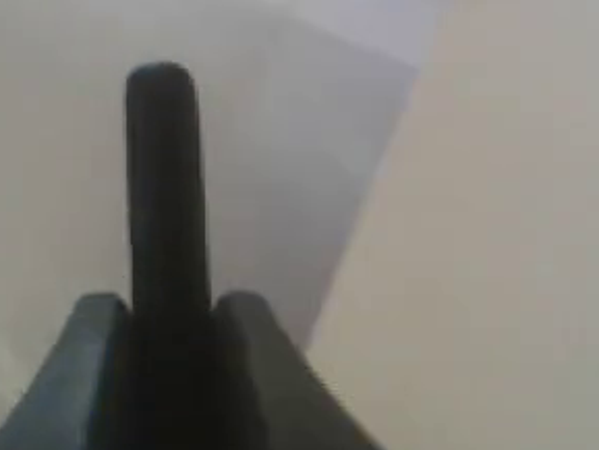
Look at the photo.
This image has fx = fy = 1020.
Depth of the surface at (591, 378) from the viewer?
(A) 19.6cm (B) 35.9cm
B
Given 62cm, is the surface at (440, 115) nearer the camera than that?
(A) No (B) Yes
B
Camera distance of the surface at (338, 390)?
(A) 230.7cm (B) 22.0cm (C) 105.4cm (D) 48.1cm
D
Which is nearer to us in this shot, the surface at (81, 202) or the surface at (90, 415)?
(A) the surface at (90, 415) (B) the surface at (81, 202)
A
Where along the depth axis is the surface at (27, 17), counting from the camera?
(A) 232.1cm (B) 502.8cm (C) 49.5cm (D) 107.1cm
C
